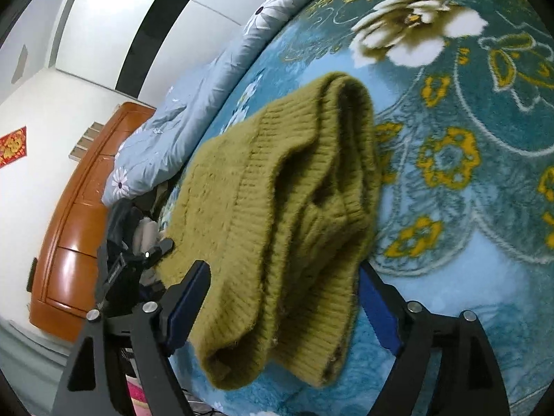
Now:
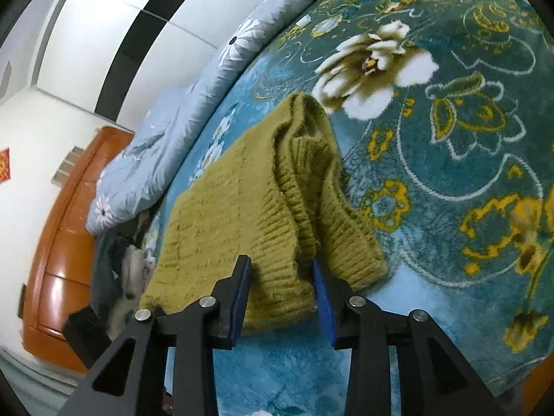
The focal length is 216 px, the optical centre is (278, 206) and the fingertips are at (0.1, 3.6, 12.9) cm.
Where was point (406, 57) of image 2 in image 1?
[451, 13]
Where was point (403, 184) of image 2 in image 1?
[469, 133]
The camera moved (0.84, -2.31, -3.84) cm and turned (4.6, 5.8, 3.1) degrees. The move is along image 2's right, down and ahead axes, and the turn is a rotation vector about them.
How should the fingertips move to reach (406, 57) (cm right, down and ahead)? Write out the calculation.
Match in image 1: (451, 13)
Lens distortion: too large to triangulate
Estimated depth ≈ 14.2 cm
Right of the camera ≈ 12.2 cm
Down from the camera ≈ -14.2 cm
Offset = (right, down, depth) - fingertips = (12.2, -14.2, 14.2) - (0.1, 3.6, 12.9) = (12.1, -17.8, 1.3) cm
Between the fingers? no
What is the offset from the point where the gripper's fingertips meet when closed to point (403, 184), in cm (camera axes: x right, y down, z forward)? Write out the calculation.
Match in image 1: (469, 133)
Lens distortion: too large to triangulate
Estimated depth ≈ 12.7 cm
Right of the camera ≈ 8.3 cm
Down from the camera ≈ -1.4 cm
Offset = (right, down, depth) - fingertips = (8.3, -1.4, 12.7) - (0.1, 3.6, 12.9) = (8.2, -5.0, -0.2) cm
Between the fingers? no
